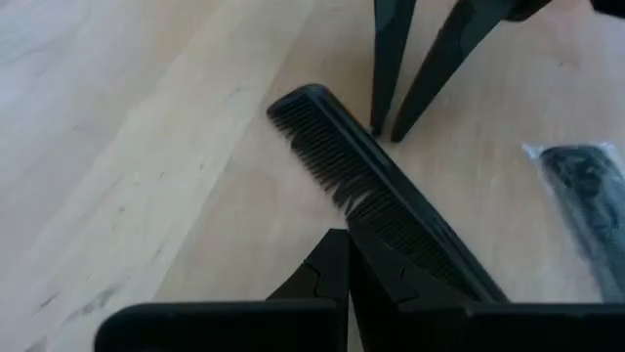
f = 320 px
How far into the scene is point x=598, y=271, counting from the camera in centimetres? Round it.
11 centimetres
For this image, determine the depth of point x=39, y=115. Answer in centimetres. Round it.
12 centimetres
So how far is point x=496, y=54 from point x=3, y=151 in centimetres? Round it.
22 centimetres
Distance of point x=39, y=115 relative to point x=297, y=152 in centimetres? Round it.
10 centimetres
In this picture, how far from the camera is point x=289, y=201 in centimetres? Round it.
11 centimetres
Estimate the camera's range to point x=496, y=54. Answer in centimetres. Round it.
16 centimetres
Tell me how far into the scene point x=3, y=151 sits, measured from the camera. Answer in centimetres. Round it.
12 centimetres
